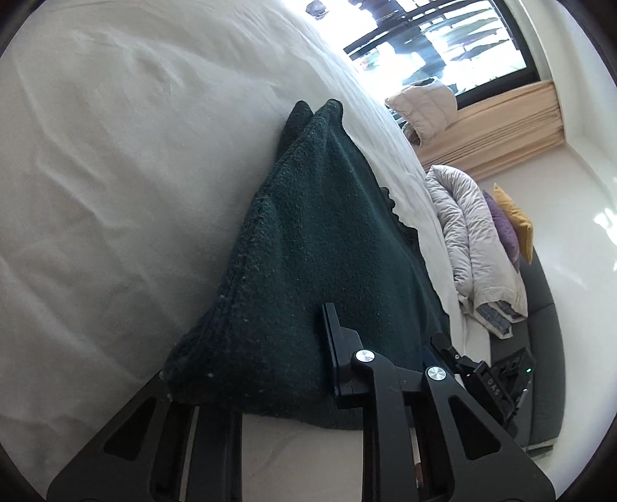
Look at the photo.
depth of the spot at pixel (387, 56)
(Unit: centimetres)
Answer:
209.6 cm, roughly.
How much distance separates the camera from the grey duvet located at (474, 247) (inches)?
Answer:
That's 35.0 in.
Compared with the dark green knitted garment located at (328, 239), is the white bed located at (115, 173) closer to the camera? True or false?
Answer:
true
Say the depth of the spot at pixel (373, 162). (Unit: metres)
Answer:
It's 0.417 m away.
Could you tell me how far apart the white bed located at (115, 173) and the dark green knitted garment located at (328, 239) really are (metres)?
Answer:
Somewhere around 0.132 m.
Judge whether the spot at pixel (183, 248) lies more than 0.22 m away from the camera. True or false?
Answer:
false
